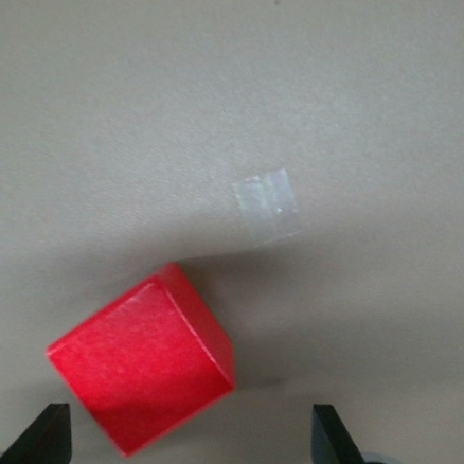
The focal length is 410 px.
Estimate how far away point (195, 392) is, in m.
0.14
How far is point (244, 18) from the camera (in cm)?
17.5
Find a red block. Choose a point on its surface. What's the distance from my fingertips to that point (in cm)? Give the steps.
Where the fingertips would meet: at (192, 414), depth ≈ 16.4 cm
Red block: at (149, 359), depth ≈ 13.9 cm
Forward = object depth − fingertip depth = 13.9 − 16.4 = -2.5 cm
Right of the fingertips ≈ -1.3 cm
Down from the fingertips ≈ -2.8 cm
Total distance = √(forward² + right² + down²) = √((-2.5)² + (-1.3)² + (-2.8)²) = 4.0 cm
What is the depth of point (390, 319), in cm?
18.9
